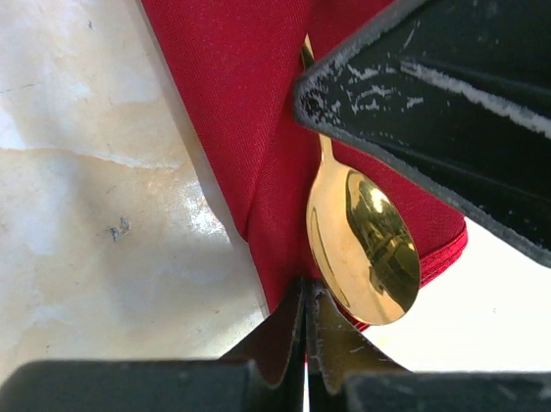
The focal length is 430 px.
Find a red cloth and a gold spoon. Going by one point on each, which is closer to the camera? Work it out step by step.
Red cloth: pixel (228, 38), depth ≈ 10.3 cm
Gold spoon: pixel (365, 253), depth ≈ 13.4 cm
Compare the depths: 10.3 < 13.4
Closer: red cloth
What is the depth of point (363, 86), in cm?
9.8
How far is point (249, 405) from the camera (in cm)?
3.4
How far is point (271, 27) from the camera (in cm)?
10.6
